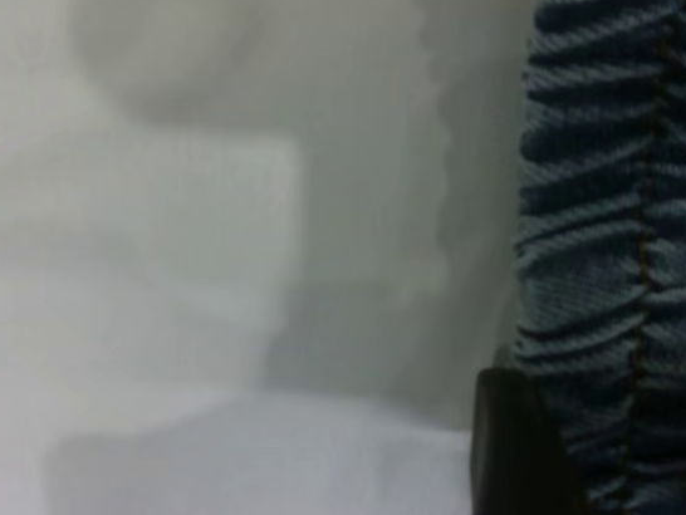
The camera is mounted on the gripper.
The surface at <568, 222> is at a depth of 129 millimeters.
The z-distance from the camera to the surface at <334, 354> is 152 millimeters.
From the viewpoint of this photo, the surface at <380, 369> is 153 millimeters away.
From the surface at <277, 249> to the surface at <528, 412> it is 59 millimeters.
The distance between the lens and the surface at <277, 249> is 147 millimeters.
